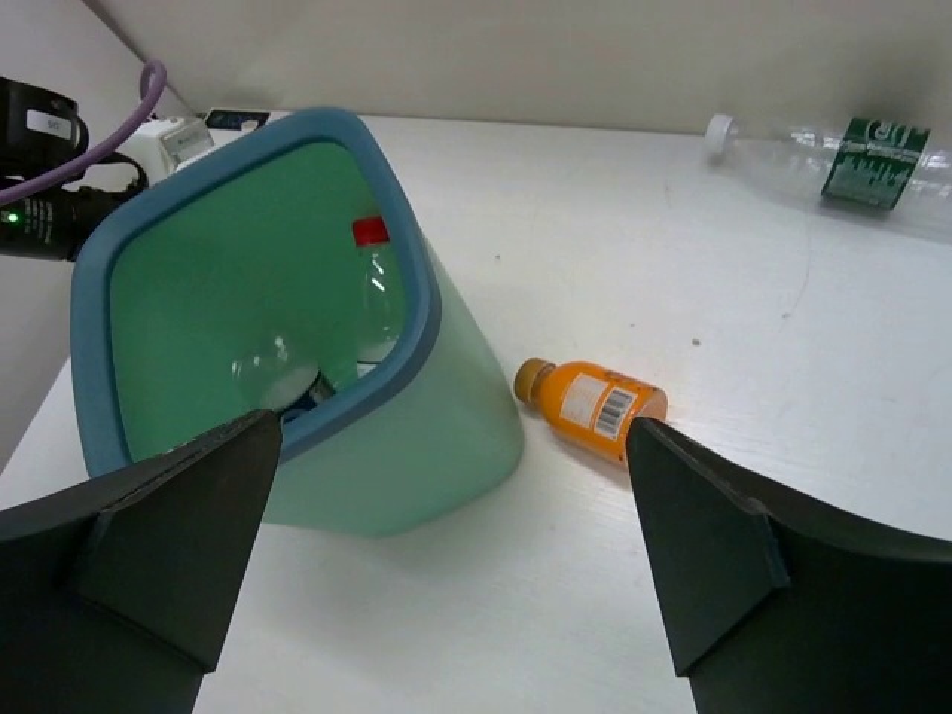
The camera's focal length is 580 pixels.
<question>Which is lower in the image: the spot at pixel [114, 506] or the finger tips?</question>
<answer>the spot at pixel [114, 506]</answer>
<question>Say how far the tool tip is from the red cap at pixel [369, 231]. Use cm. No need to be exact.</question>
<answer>29 cm</answer>
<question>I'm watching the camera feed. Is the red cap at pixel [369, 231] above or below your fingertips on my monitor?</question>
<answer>above</answer>
